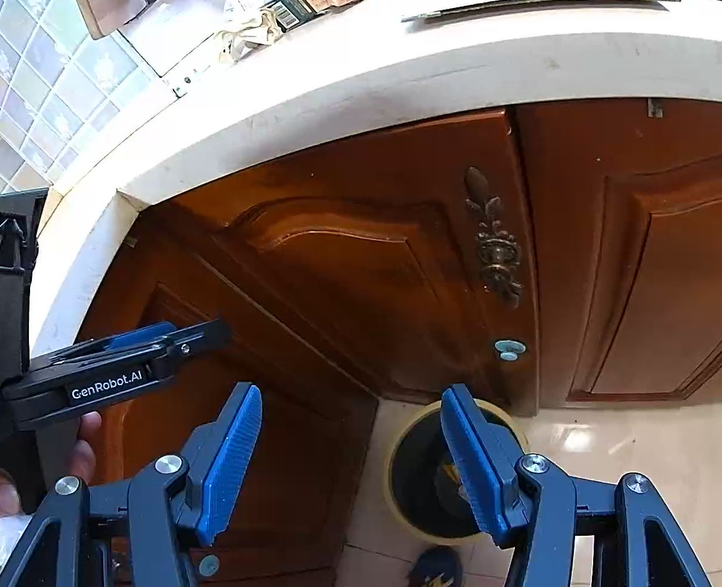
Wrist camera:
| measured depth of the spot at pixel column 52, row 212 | 622 mm. |
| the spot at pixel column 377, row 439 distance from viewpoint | 865 mm. |
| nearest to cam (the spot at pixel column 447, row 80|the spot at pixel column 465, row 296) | The spot at pixel column 447, row 80. |
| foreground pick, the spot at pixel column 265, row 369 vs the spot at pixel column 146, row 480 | The spot at pixel column 146, row 480. |
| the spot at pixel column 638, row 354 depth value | 424 mm. |
